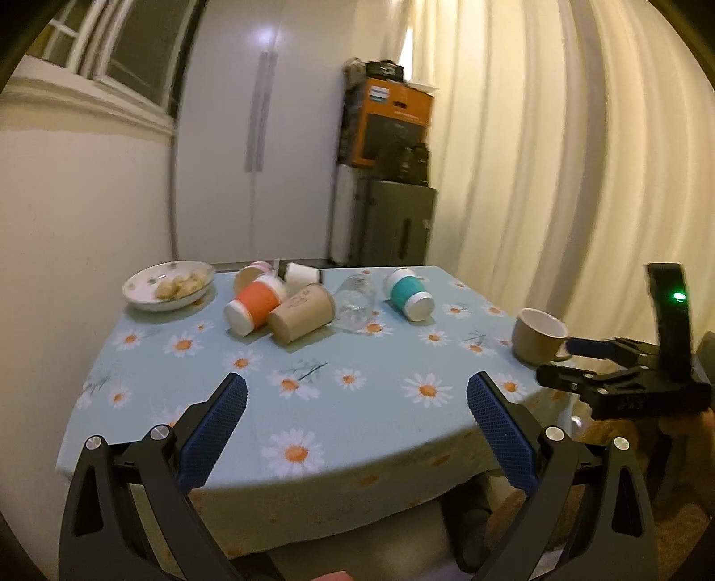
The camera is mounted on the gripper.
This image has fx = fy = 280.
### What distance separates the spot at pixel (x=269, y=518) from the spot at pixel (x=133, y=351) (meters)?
0.301 m

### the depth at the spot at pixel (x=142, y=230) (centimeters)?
94.7 cm

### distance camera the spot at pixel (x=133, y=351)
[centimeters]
30.5 cm

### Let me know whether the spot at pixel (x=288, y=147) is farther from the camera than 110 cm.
yes

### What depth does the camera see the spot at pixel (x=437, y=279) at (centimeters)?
70.6 cm

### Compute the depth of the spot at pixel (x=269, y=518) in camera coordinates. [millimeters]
225 mm

